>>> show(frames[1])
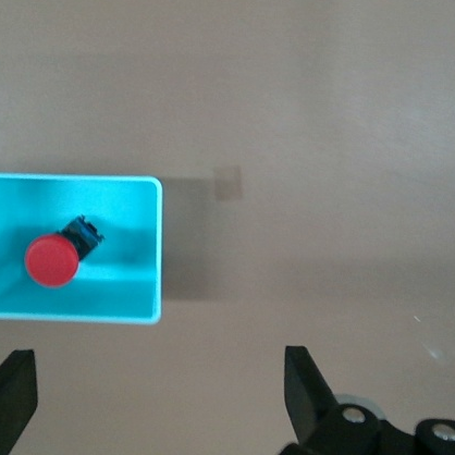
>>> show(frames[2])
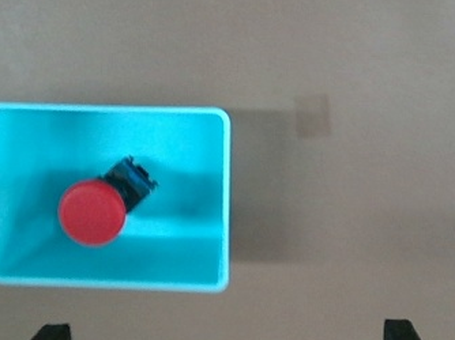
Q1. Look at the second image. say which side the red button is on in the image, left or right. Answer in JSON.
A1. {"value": "left"}

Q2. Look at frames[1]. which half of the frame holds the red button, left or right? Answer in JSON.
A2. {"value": "left"}

